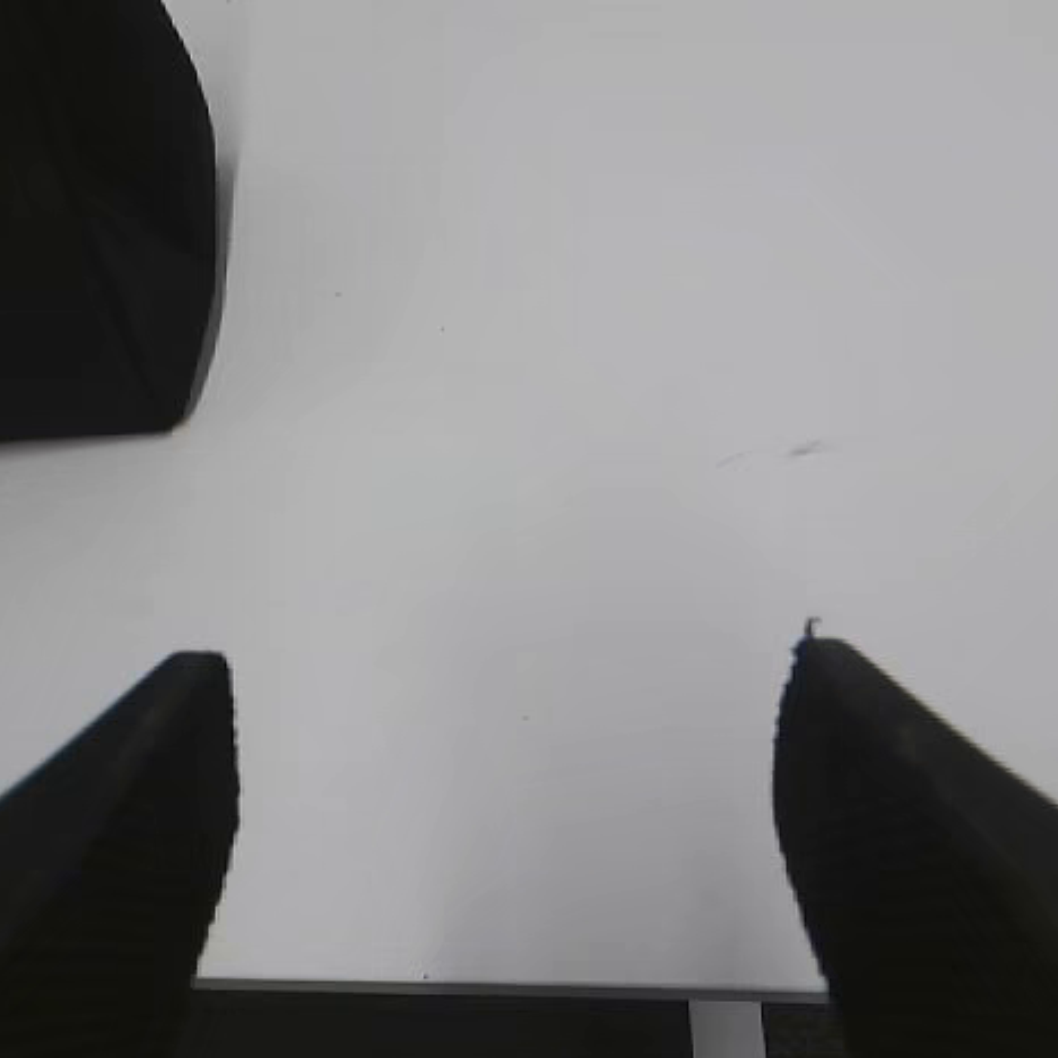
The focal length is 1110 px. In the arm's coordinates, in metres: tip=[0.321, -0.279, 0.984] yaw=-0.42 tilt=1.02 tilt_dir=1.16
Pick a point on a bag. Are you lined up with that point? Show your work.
Bag: pixel (30, 300)
Spot straight below the gripper: (514, 1043)
Offset right in the image ~ -0.152 m
Offset up in the image ~ 0.213 m
Image right, in the arm's axes = (cos(yaw), sin(yaw)) = (cos(-0.42), sin(-0.42)) = (0.913, -0.408)
Image up, in the arm's axes = (-sin(yaw), cos(yaw)) = (0.408, 0.913)
Move = offset right * image right + offset up * image up = -0.152 * (0.913, -0.408) + 0.213 * (0.408, 0.913) = (-0.052, 0.256) m
New position = tip + move = (0.321, -0.279) + (-0.052, 0.256) = (0.269, -0.023) m
Length of the move = sqrt((-0.052)**2 + 0.256**2) = 0.261 m
Lined up (within 0.02 m)? 0.261 >= 0.02, so no
